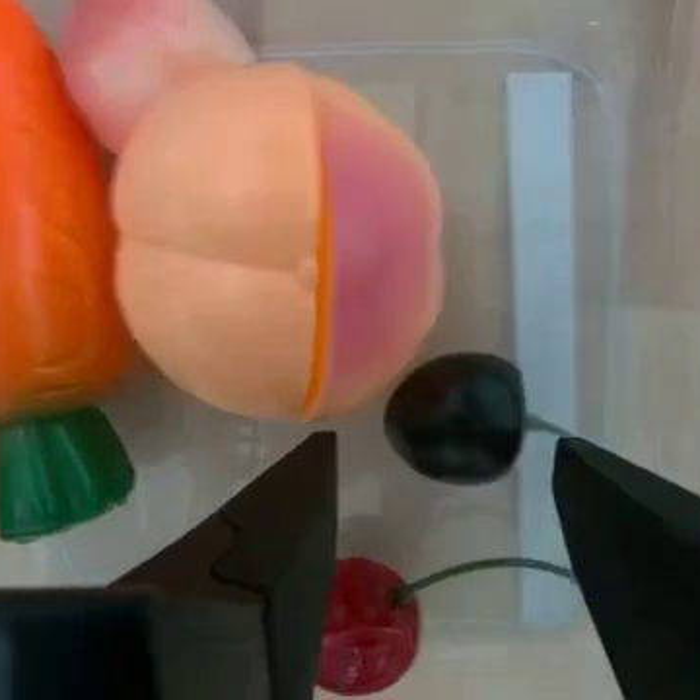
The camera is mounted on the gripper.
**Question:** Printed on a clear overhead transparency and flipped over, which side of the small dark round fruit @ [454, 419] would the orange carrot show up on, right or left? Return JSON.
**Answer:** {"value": "right"}

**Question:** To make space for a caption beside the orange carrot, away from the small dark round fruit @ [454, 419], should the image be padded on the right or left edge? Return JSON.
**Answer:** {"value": "left"}

